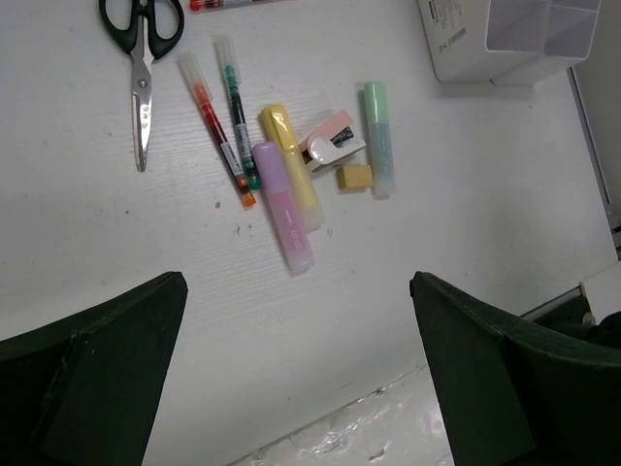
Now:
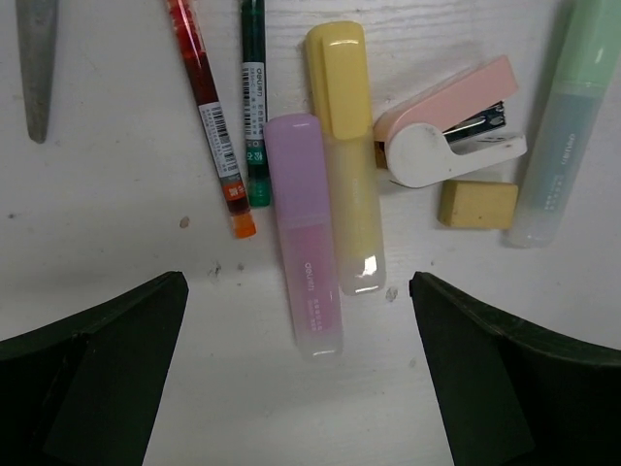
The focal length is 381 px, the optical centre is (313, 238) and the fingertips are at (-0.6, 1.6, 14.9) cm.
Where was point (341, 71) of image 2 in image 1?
[280, 122]
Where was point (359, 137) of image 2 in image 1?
[295, 148]
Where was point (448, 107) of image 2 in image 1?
[328, 130]
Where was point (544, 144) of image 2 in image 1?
[373, 144]
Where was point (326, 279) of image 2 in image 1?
[296, 219]
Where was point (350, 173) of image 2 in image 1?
[295, 164]
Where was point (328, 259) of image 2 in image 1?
[295, 208]
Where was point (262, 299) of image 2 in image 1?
[264, 242]
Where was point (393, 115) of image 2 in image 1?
[306, 140]
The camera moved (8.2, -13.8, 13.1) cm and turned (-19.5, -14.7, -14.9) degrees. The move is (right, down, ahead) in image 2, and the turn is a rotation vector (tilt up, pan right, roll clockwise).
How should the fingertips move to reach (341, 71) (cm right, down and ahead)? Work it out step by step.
Match in image 1: (280, 122)
Lens distortion: small
Without the rotation = (280, 122) rotated by (19.5, 14.7, 14.9) degrees = (439, -39)
Disparity in y = -39 - 71 = -110 px
Pixels from centre = -39 - 238 = -277 px
Depth = (focal length * move down - pixels from centre * move ahead) / disparity = (381 * (-13.8) - (-277) * 13.1) / (-110) = (-5257.8 - (-3628.7)) / (-110) = -1629.1 / (-110) = 14.8 cm
Right of the camera = (x - centre x) * depth / focal length = (341 - 313) * 14.8 / 381 = 1.1 cm
Down from the camera = (y - centre y) * depth / focal length = (71 - 238) * 14.8 / 381 = -6.5 cm
From the fingertips = (right, down, depth) - fingertips = (1.1, -6.5, 14.8) - (-0.6, 1.6, 14.9) = (1.7, -8.1, -0.1) cm
Between the fingers? no
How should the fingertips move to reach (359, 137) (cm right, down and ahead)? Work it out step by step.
Match in image 1: (295, 148)
Lens distortion: small
Without the rotation = (295, 148) rotated by (19.5, 14.7, 14.9) degrees = (447, 0)
Disparity in y = 0 - 137 = -137 px
Pixels from centre = 0 - 238 = -238 px
Depth = (focal length * move down - pixels from centre * move ahead) / disparity = (381 * (-13.8) - (-238) * 13.1) / (-137) = (-5257.8 - (-3117.8)) / (-137) = -2140 / (-137) = 15.6 cm
Right of the camera = (x - centre x) * depth / focal length = (359 - 313) * 15.6 / 381 = 1.9 cm
Down from the camera = (y - centre y) * depth / focal length = (137 - 238) * 15.6 / 381 = -4.1 cm
From the fingertips = (right, down, depth) - fingertips = (1.9, -4.1, 15.6) - (-0.6, 1.6, 14.9) = (2.5, -5.7, 0.7) cm
Between the fingers? no
